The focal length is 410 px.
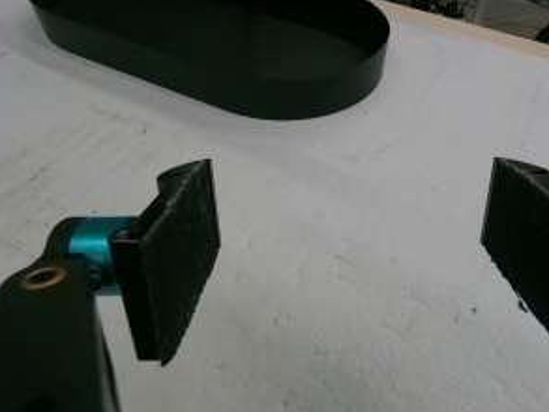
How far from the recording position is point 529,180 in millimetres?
85

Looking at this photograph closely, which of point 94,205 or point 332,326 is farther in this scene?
point 94,205

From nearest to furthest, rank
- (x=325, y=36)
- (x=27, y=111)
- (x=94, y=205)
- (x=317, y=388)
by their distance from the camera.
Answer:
(x=317, y=388)
(x=94, y=205)
(x=27, y=111)
(x=325, y=36)

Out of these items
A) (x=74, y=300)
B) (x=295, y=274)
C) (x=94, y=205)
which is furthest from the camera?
(x=94, y=205)

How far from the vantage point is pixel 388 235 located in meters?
0.198

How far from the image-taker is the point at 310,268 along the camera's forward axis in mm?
187

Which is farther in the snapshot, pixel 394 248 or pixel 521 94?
pixel 521 94

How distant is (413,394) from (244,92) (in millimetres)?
190

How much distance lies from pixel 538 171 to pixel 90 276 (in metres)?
0.099

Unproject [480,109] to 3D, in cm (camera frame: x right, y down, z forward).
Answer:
(14.1, -6.6, 26.6)

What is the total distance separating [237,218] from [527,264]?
0.474ft

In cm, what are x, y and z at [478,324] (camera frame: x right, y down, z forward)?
(8.7, 5.1, 16.4)

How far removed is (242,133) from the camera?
255 millimetres

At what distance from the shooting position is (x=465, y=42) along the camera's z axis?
0.330 meters

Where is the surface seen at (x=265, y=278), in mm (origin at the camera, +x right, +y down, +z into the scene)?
(-4, 33, 185)

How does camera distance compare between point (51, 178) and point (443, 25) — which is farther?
point (443, 25)

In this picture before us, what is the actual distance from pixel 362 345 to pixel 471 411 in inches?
1.80

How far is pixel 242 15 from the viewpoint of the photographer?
0.364 meters

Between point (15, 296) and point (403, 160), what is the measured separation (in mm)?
207

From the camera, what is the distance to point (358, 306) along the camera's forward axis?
0.568 ft

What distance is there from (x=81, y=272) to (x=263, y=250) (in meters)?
0.125

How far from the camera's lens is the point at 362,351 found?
0.524ft

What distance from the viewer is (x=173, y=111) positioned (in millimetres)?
272
